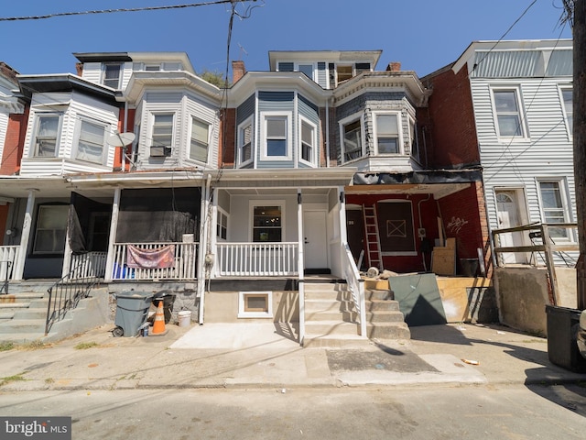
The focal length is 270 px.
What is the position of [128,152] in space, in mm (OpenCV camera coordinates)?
(-6419, -2628, 10359)

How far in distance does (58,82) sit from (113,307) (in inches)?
342

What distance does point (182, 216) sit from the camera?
25.5ft

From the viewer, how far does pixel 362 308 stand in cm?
567

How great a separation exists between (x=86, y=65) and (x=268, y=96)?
9.33 meters

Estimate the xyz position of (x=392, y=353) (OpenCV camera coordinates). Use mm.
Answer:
(1867, 2503, 4984)

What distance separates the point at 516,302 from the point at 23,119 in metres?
17.8

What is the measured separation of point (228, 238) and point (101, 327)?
14.1ft

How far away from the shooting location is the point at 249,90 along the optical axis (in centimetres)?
1046

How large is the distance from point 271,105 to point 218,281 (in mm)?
6761

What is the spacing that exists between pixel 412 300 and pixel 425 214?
4249 millimetres

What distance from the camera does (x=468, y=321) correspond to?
7.54 m

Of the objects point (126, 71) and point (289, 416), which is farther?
point (126, 71)

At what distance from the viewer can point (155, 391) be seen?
377 centimetres

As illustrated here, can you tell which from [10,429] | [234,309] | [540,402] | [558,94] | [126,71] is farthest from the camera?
[126,71]

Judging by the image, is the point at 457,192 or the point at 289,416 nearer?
the point at 289,416

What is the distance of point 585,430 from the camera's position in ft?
9.27

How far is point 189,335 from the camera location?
20.5 ft

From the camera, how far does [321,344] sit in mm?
5414

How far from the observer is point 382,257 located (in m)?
9.99

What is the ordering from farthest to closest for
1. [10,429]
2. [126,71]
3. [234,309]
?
[126,71] > [234,309] > [10,429]

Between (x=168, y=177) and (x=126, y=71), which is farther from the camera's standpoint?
(x=126, y=71)

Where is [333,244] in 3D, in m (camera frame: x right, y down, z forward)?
(1.29, 0.77, 8.42)
